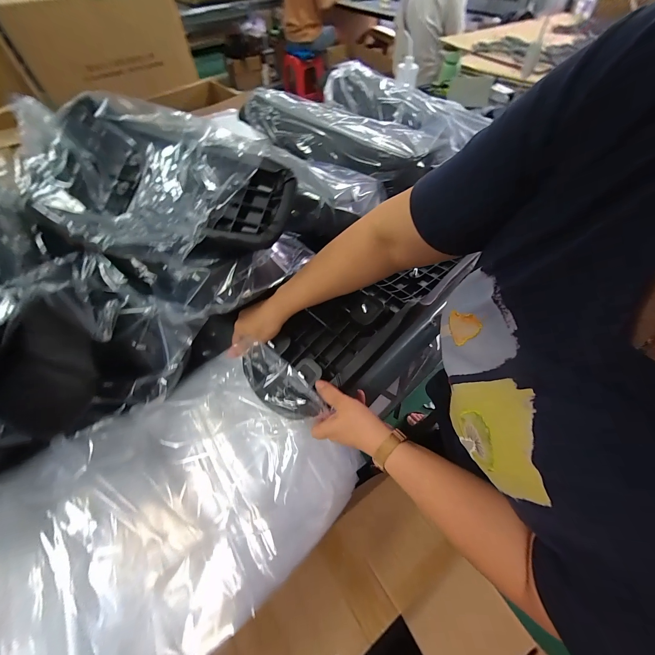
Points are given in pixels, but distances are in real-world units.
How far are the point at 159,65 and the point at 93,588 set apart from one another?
7.104 ft

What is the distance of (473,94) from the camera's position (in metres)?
1.08

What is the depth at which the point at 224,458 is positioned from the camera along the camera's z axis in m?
0.42

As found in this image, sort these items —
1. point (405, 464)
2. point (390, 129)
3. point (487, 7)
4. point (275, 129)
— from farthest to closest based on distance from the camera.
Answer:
point (487, 7), point (275, 129), point (390, 129), point (405, 464)

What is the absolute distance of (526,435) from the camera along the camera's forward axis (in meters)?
0.21

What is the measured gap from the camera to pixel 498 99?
107.9 cm

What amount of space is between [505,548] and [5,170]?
40.08 inches

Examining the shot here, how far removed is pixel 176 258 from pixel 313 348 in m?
0.24

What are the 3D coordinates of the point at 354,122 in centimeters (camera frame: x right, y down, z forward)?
(6.5, -48.3, 66.3)

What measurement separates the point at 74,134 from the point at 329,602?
1089 millimetres

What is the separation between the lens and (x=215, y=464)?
41.3 centimetres

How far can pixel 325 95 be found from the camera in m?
0.75

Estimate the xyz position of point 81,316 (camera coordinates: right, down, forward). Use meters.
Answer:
(-0.344, -0.015, 0.394)

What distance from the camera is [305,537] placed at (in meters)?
0.40

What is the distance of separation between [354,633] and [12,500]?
72.1cm

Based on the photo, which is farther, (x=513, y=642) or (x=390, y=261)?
(x=513, y=642)

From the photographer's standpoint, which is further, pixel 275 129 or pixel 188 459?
pixel 275 129

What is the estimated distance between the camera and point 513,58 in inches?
50.64

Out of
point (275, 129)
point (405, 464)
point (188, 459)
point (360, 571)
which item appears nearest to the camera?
point (405, 464)

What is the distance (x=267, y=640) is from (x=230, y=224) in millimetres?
867

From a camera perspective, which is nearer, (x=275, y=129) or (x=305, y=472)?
(x=305, y=472)

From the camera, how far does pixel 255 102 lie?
71.0cm

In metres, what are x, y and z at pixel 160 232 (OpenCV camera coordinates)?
(-0.235, -0.133, 0.394)
